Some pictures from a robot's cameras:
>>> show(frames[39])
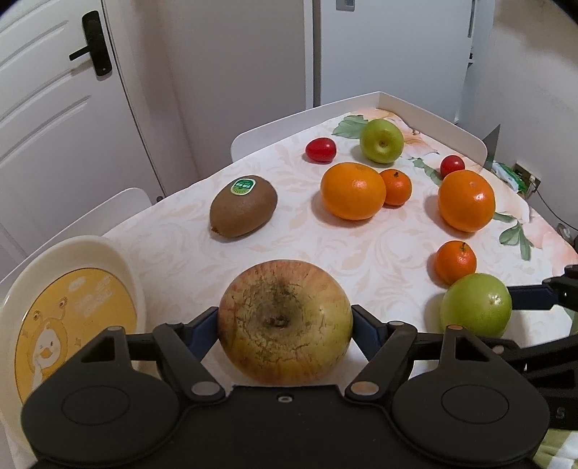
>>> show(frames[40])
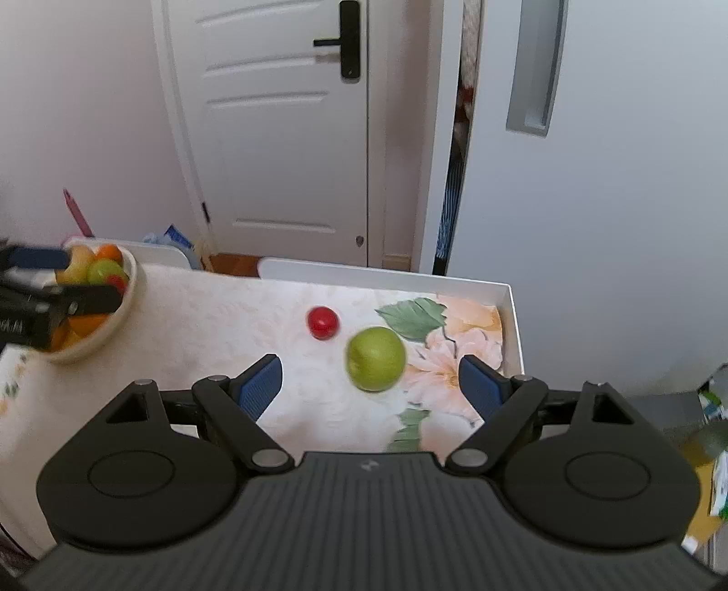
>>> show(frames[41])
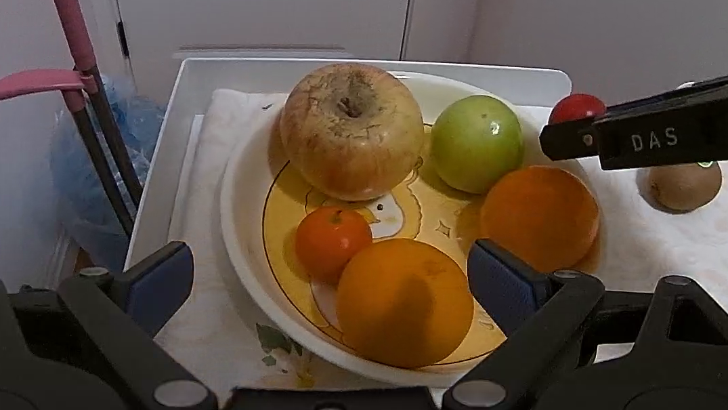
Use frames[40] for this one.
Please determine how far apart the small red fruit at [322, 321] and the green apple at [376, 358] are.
The distance is about 7.2 centimeters.
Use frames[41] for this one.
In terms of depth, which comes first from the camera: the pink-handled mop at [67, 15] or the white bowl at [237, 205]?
The white bowl, by the look of it.
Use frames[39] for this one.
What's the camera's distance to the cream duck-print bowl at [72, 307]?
The depth is 17.2 centimeters.
